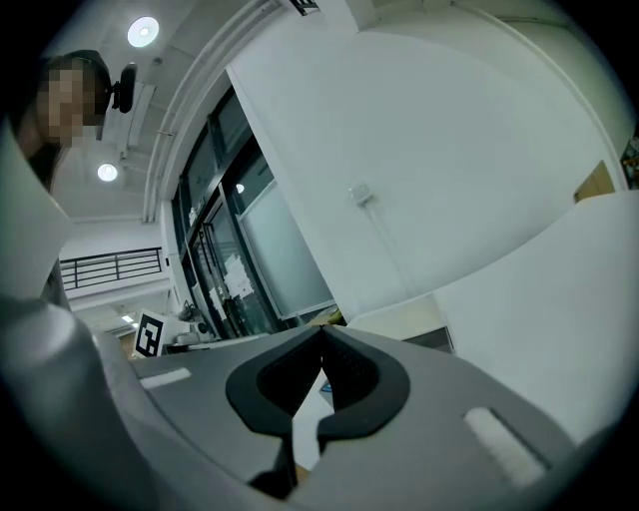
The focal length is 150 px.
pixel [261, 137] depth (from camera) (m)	0.88
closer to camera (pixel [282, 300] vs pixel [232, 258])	pixel [282, 300]
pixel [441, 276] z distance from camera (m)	0.53
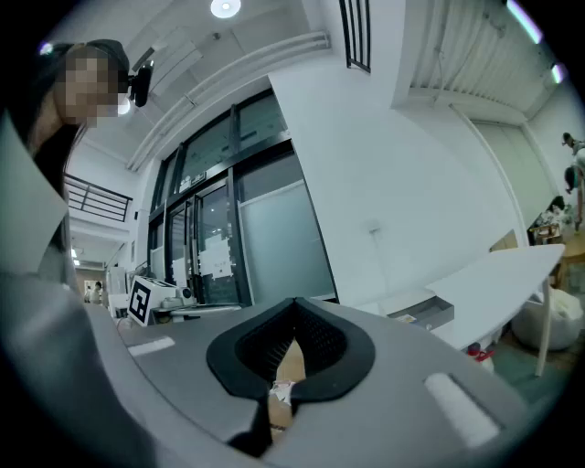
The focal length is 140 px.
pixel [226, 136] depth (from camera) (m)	2.13
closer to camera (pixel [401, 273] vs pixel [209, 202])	pixel [401, 273]
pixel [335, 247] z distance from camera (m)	0.93
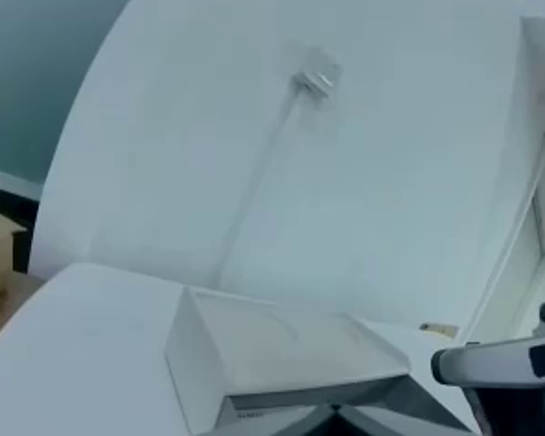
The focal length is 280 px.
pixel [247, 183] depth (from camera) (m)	0.57
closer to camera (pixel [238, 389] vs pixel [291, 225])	pixel [238, 389]
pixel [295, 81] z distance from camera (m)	0.56
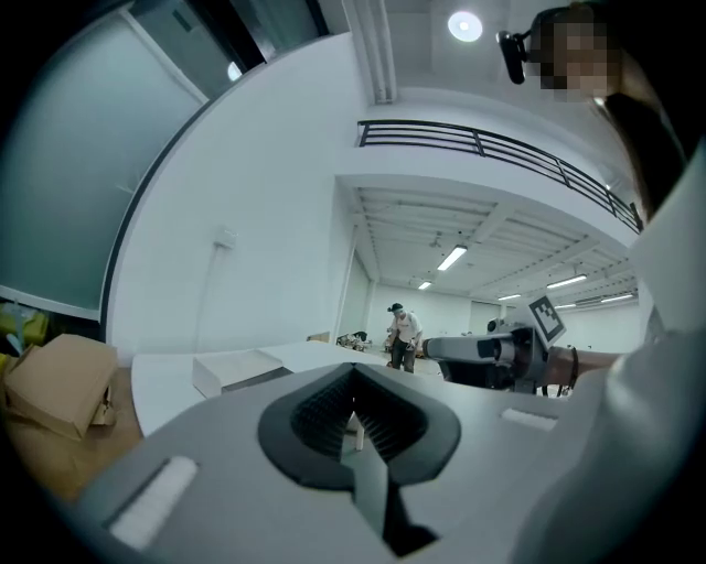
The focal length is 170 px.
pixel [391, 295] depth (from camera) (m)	5.25
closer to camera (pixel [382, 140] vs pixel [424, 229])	pixel [382, 140]
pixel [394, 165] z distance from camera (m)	1.43
